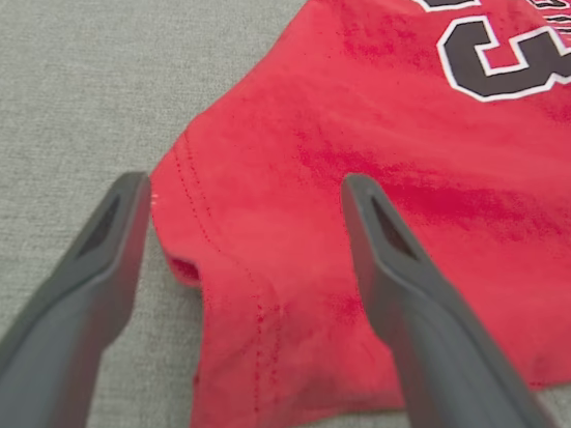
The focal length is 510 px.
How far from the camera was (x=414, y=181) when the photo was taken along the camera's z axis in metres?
0.176

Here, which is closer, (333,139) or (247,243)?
(247,243)

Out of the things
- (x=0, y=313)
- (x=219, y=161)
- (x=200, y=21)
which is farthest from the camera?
(x=200, y=21)

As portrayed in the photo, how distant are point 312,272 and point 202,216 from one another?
3.9 centimetres

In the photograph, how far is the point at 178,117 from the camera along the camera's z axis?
205 mm

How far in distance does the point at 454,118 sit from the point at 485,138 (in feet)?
0.050

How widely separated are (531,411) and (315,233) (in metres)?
0.105

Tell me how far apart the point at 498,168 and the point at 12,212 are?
17.0 centimetres

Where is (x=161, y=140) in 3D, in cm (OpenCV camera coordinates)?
(-4.9, -2.9, 19.6)

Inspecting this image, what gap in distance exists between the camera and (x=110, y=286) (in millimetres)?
79

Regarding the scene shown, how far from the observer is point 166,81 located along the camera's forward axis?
0.223 m

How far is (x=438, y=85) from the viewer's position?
8.93 inches

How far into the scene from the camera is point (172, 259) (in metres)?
0.147

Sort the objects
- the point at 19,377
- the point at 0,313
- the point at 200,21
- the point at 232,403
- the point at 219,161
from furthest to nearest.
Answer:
the point at 200,21 → the point at 219,161 → the point at 0,313 → the point at 232,403 → the point at 19,377

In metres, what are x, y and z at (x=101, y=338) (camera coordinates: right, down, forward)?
(-0.028, 0.019, 0.078)

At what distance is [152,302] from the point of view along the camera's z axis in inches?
5.96

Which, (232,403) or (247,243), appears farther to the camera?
(247,243)

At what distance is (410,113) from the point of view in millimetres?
213

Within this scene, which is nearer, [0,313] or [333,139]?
[0,313]

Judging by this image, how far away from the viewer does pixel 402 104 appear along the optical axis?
21.5cm

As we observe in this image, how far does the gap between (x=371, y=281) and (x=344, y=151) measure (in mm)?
103

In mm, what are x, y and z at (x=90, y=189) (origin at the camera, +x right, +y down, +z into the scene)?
(-68, -9, 176)
